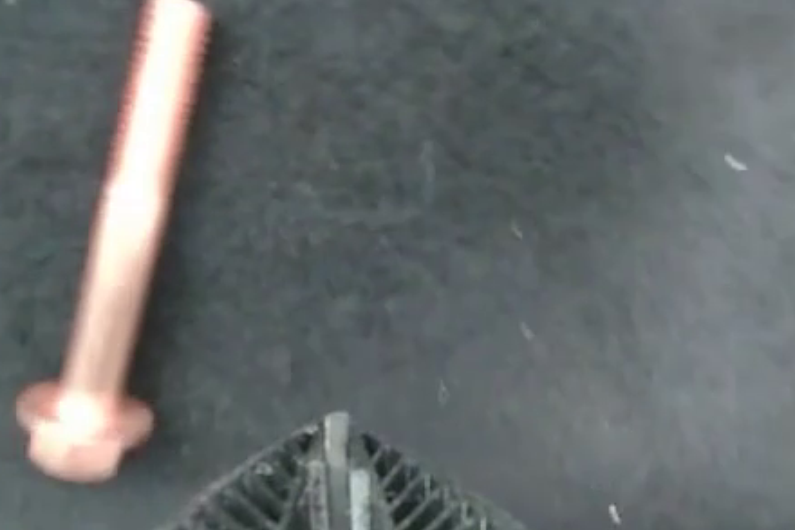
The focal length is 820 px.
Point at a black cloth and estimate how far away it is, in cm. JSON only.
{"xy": [669, 183], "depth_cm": 13.6}
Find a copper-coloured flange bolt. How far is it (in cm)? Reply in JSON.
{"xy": [111, 254], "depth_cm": 12.7}
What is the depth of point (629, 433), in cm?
15.0
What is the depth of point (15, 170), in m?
0.13
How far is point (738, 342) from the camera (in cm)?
14.7
